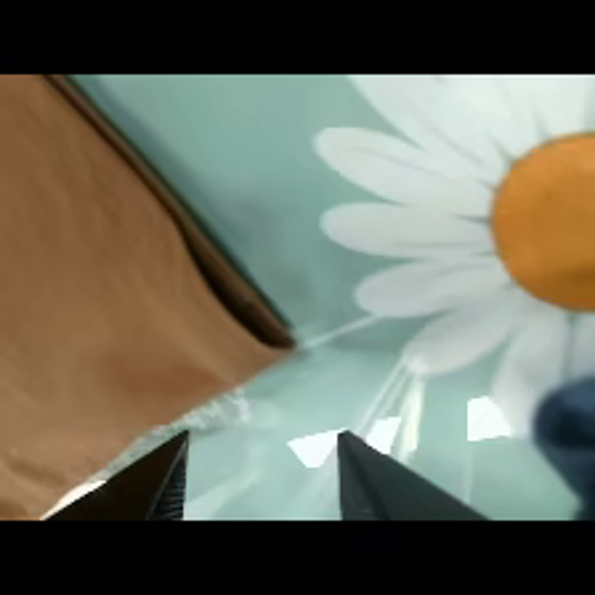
The distance of the surface at x=511, y=110 from the surface at x=336, y=431 is about 128 mm.
In camera coordinates, the surface at x=511, y=110 has a depth of 127 mm.
The direct distance between the surface at x=471, y=232 and the surface at x=290, y=343 works out to 76 mm.
Depth comparison of the surface at x=519, y=442 and the surface at x=290, y=343: the farther is the surface at x=290, y=343.
From the lens, the surface at x=375, y=468 is about 163 mm away.
Given the surface at x=471, y=232 and the surface at x=336, y=431, the farther one from the lens is the surface at x=336, y=431.
In the real scene, the surface at x=375, y=468 and the surface at x=564, y=487 are separated by 61 mm, point to point.
Measured from the camera, the surface at x=564, y=487 is 179 mm away.
